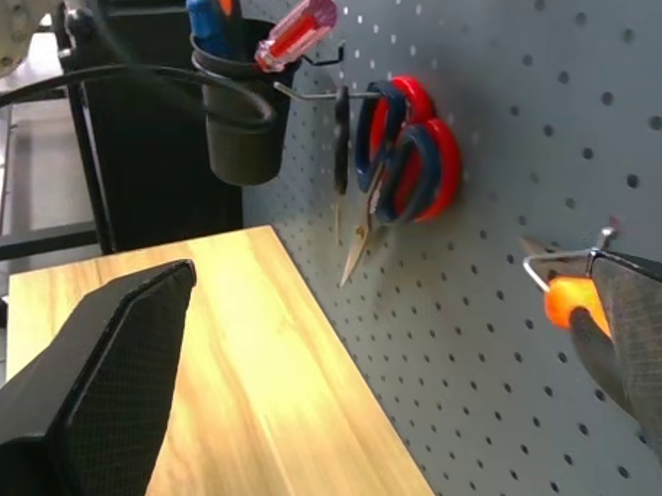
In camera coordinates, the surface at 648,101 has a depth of 20.6 cm.
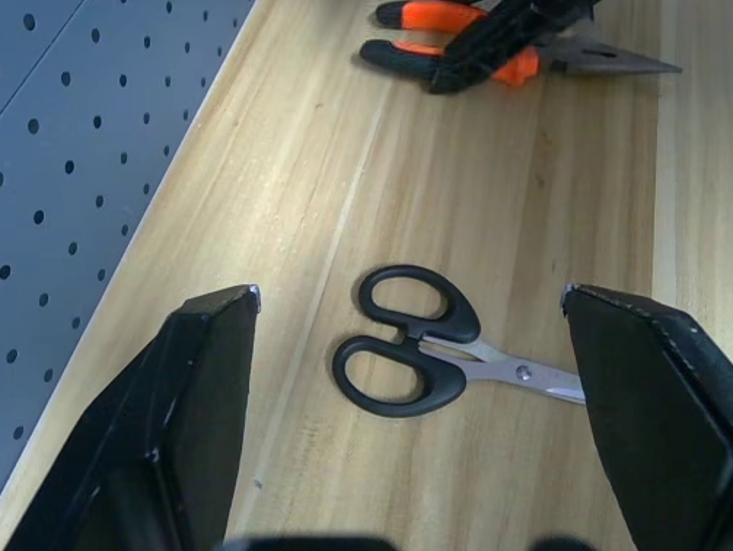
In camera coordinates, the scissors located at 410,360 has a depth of 24.1 cm.
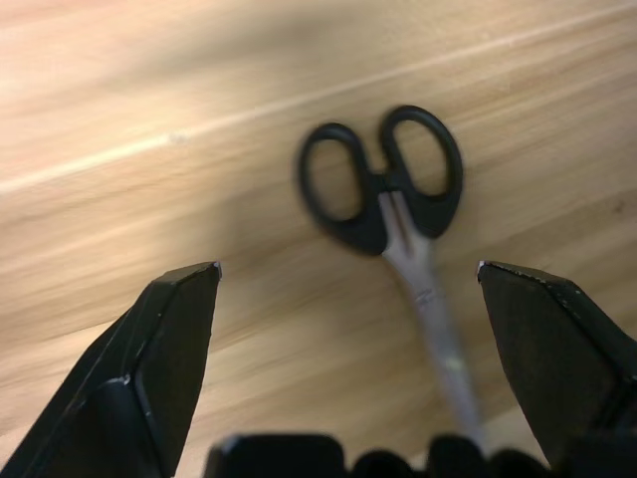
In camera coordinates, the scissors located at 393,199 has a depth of 15.1 cm.
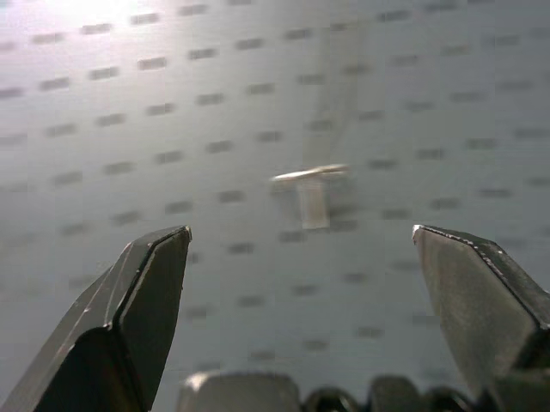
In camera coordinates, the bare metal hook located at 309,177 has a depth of 16.0 cm.
